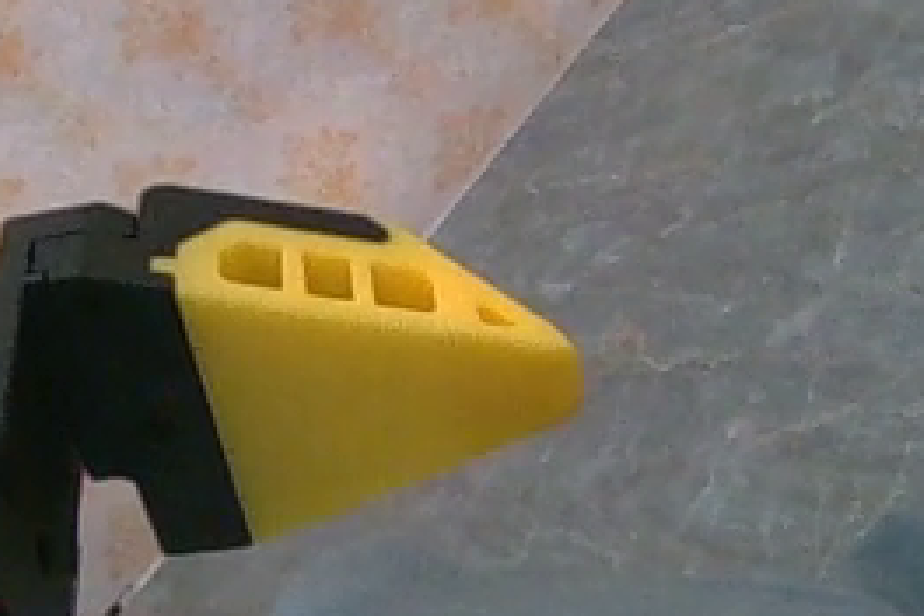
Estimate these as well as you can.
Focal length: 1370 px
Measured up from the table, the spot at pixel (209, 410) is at 0.238 m.
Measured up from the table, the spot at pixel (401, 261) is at 0.231 m.
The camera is 0.332 m above the table.
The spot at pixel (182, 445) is 0.235 m above the table.
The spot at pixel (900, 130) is 0.000 m above the table.
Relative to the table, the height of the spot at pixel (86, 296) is 0.265 m.
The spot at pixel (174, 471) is 0.232 m above the table.
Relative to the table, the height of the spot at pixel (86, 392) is 0.253 m.
